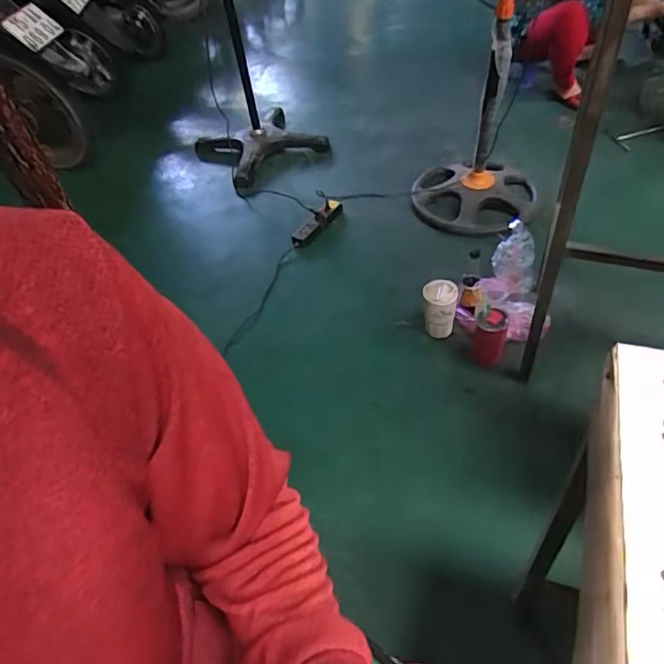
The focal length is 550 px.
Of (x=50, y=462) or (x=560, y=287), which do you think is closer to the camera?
(x=50, y=462)

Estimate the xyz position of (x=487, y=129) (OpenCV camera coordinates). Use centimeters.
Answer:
(53.2, -69.2, 187.8)

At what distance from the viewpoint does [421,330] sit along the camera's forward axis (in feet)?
5.47

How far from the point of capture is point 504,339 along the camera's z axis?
5.101 feet

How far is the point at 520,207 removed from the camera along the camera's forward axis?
212.0 centimetres

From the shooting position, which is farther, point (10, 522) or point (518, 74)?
point (518, 74)

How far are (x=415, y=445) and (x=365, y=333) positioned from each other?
1.391ft

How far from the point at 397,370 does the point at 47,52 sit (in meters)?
1.86

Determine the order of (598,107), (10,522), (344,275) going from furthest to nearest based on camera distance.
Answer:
(344,275)
(598,107)
(10,522)

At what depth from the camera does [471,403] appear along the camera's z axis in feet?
4.79

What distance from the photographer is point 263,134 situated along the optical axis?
2457 millimetres

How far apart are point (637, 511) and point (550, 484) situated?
32.90 inches

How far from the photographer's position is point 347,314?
177.1 cm

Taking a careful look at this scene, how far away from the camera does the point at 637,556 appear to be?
17.27 inches

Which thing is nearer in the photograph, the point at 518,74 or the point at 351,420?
the point at 351,420

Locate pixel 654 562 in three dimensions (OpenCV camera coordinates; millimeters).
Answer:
(256, 182, 435)

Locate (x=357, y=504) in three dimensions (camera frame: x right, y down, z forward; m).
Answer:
(0.062, 0.421, 1.335)

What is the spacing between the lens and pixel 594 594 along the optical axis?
0.43 metres

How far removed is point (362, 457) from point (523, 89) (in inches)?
79.89

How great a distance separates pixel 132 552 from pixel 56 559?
0.03 meters

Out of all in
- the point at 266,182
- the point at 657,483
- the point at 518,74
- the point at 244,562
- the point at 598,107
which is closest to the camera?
the point at 244,562

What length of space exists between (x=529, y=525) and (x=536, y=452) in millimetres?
190

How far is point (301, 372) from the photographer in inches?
65.90
